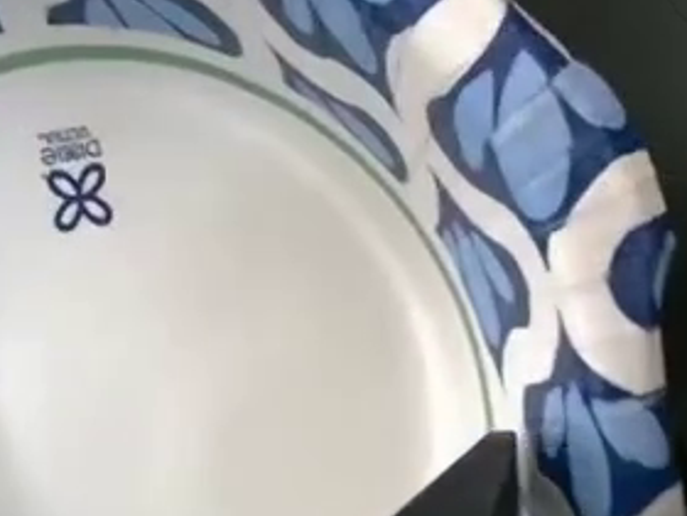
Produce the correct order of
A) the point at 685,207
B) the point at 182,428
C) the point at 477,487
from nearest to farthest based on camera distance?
the point at 477,487 < the point at 685,207 < the point at 182,428

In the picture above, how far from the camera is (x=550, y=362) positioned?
93 mm

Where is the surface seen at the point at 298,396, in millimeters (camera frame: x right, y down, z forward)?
(-7, 24, 139)

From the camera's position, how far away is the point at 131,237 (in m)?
0.148

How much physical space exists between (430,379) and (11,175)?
0.262 ft

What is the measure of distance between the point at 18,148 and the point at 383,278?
0.066 m

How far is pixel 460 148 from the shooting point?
10.0cm

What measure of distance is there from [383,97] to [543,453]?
0.052m

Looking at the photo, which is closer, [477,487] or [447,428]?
[477,487]

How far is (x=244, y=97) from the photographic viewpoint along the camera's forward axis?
136mm

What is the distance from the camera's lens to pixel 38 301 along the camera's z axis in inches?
6.06

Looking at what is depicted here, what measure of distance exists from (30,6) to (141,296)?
48 mm

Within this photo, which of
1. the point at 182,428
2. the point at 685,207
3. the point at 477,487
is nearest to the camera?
the point at 477,487

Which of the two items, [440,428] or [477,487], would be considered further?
[440,428]

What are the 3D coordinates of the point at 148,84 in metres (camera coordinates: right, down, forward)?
(-0.030, -0.028, 0.142)

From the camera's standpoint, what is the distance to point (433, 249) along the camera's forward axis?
0.128 m

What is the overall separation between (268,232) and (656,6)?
73mm

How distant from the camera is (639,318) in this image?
0.082 m

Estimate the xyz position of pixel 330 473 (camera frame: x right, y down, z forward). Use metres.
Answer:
(-0.002, 0.037, 0.137)

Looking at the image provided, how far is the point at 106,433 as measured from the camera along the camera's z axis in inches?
5.91

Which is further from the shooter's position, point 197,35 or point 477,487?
point 197,35

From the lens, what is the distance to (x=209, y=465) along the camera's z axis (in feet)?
0.473

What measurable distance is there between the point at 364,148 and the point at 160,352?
0.171ft
